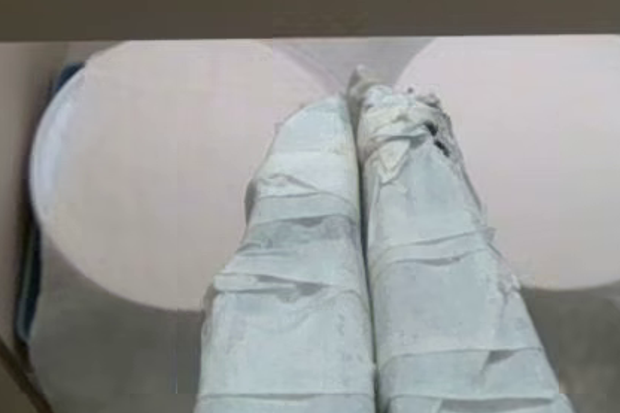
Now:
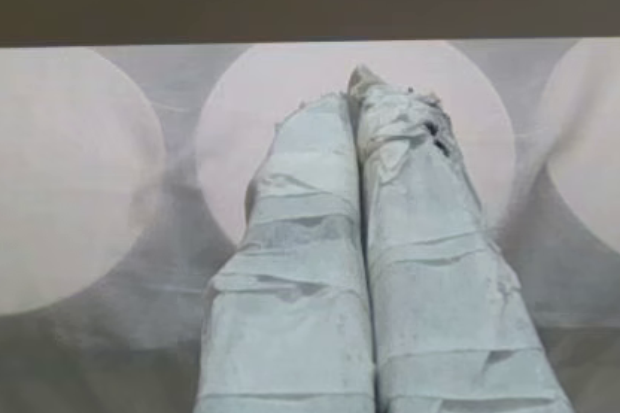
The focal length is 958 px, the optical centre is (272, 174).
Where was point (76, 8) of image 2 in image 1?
out of view
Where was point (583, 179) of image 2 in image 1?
out of view
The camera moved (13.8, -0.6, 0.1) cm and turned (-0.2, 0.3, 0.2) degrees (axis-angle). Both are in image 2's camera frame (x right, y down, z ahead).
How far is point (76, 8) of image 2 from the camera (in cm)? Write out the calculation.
In image 1: out of view, so can't triangulate
Depth ~ 36.0 cm
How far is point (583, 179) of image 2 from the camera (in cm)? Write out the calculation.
In image 1: out of view, so can't triangulate
Depth ~ 70.3 cm
